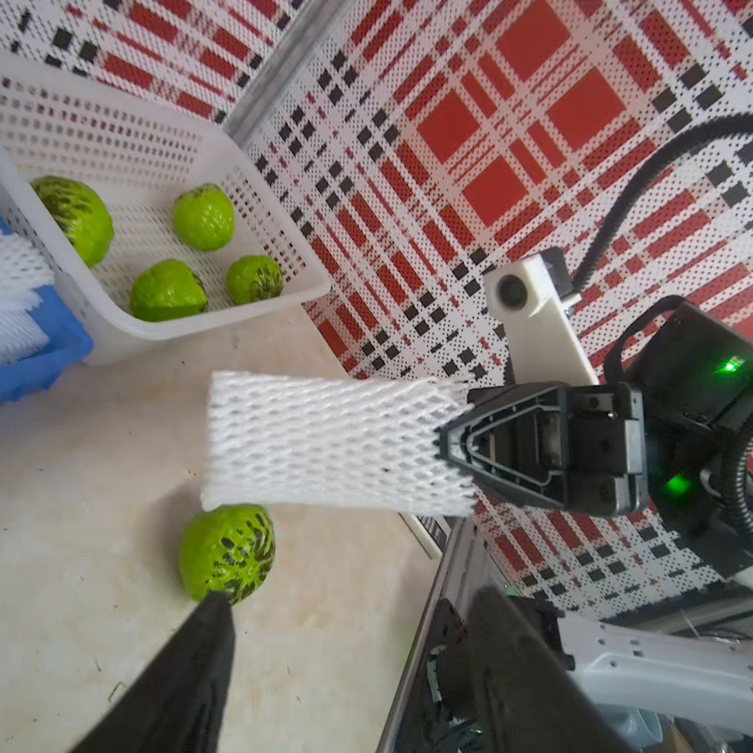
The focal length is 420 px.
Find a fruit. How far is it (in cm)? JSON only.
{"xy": [228, 544], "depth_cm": 30.8}
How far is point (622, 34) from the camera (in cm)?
53.2
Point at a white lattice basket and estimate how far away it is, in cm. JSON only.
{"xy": [40, 121], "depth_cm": 37.9}
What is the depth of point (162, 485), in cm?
36.3
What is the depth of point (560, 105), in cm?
57.2
